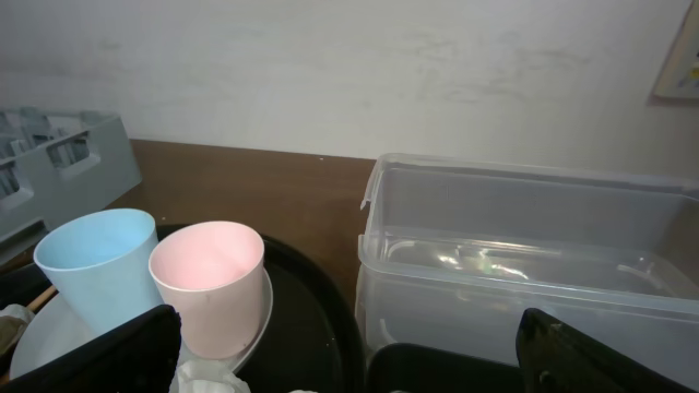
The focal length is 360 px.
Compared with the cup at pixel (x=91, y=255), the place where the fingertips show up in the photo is lower.
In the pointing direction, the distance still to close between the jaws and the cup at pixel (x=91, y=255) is 164 mm.
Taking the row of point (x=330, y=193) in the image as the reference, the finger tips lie below it.
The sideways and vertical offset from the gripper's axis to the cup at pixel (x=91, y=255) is 207 mm to the left and 90 mm down.
